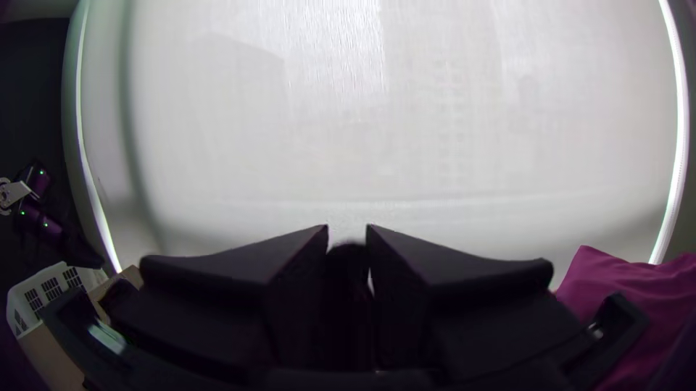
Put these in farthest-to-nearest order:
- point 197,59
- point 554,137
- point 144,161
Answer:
point 144,161, point 197,59, point 554,137

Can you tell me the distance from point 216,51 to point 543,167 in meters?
0.54

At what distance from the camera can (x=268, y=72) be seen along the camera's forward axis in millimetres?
334

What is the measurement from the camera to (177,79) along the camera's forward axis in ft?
1.25

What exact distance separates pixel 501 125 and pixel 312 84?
25.9 cm

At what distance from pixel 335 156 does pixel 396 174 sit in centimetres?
8.6

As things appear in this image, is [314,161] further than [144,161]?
No

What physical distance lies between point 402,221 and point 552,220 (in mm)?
248

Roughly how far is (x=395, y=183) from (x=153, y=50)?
0.57 meters

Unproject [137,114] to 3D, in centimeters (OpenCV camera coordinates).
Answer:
(-51.6, -12.7, 43.5)

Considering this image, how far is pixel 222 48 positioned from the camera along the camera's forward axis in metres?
0.34

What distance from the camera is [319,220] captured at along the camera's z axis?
0.38 m

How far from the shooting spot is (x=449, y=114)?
0.29 metres

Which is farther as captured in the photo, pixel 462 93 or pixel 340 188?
pixel 340 188

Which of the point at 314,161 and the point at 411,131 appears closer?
the point at 411,131

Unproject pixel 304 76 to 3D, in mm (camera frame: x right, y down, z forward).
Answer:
(-61, -124, 324)

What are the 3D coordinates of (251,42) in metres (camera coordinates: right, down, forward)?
(-0.149, -0.190, 0.328)

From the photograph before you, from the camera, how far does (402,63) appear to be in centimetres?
28.9

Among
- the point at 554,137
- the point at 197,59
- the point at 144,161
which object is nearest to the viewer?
the point at 554,137

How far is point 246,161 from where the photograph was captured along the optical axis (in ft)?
1.25

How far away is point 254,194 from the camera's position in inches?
15.59

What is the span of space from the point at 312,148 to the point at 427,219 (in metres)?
0.19

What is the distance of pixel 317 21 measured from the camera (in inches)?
11.73
